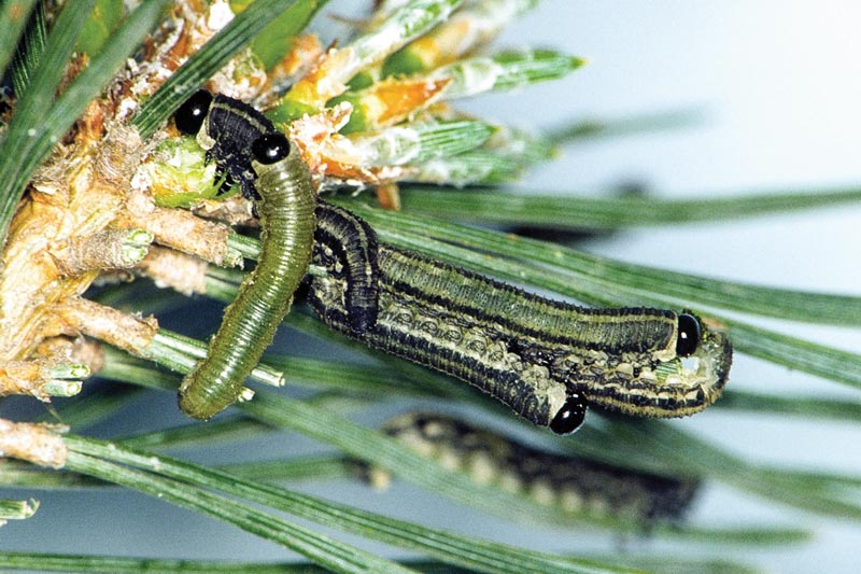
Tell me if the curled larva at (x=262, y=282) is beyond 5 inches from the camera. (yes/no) no
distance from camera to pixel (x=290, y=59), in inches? around 2.5 inches
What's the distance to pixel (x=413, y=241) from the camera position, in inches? around 2.5 inches
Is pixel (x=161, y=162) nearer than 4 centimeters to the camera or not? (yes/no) no
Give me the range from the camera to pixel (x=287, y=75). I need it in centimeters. around 6.4 centimeters
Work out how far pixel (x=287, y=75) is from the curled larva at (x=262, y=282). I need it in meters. around 0.012 meters
